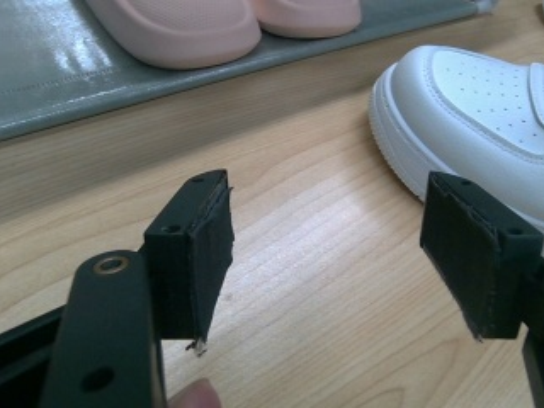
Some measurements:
Estimate the extra distance from the camera to the surface at (172, 130) compared with the surface at (277, 381).
(1) 0.06 m
(2) 0.12 m
(3) 0.03 m
Answer:
(1) 0.06 m
Tell me the distance from the camera to the surface at (294, 373).
(1) 0.15 m
(2) 0.08 m
(3) 0.04 m
(4) 0.30 m
Answer:
(1) 0.15 m
Checking: how far is the surface at (63, 177) from my camera right now?
(1) 0.18 m
(2) 0.30 m
Answer:
(1) 0.18 m
Which is at less depth: the surface at (294, 369) or the surface at (293, 213)?
(1) the surface at (294, 369)
(2) the surface at (293, 213)
Answer:
(1) the surface at (294, 369)
How far into the scene is the surface at (102, 223), counting from the camera?
(1) 0.27 m
(2) 0.17 m
(3) 0.11 m
Answer:
(2) 0.17 m
